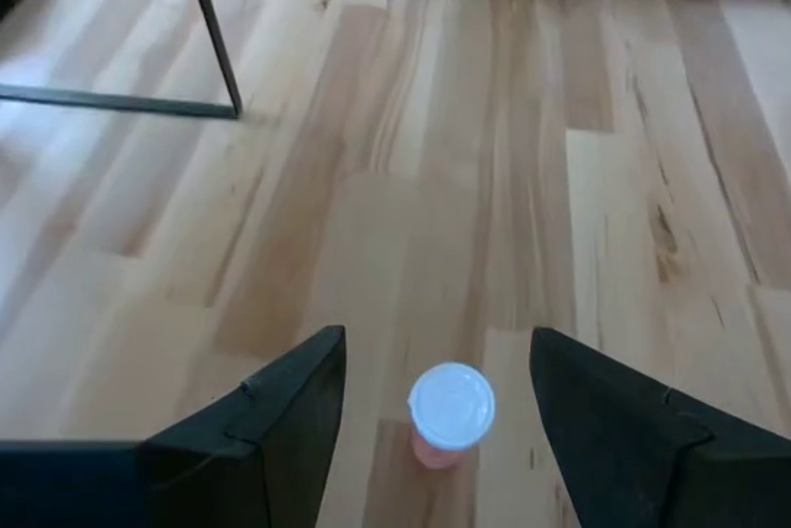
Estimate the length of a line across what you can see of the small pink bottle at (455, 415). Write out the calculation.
Actual size ≈ 2.5 cm
Endpoints: (412, 415), (494, 415)
Apparent size = 494 − 412 = 82 px
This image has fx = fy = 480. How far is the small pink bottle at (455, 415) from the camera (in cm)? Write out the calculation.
Distance from the camera = focal length × actual size ÷ apparent size = 480 × 2.5 ÷ 82 = 14.6 cm
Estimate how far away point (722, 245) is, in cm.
25.3
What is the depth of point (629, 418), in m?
0.069
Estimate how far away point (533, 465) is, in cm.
19.5
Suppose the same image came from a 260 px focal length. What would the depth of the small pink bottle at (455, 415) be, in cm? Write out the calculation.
Distance from the camera = focal length × actual size ÷ apparent size = 260 × 2.5 ÷ 82 = 7.9 cm
